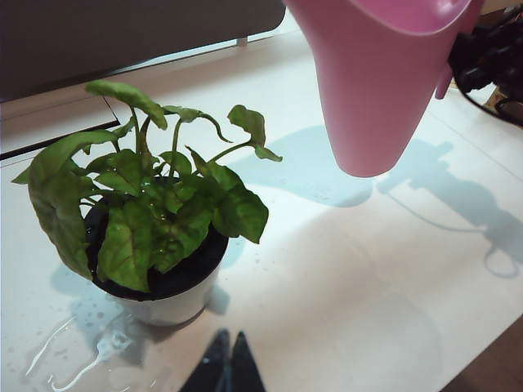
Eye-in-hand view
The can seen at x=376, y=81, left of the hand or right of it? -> right
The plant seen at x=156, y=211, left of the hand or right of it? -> left
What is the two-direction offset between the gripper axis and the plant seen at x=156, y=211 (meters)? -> 0.072 m left, 0.058 m down
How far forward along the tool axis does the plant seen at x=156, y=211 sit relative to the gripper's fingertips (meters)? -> ~0.160 m
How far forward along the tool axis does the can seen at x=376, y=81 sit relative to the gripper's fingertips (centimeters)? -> ~31.7 cm
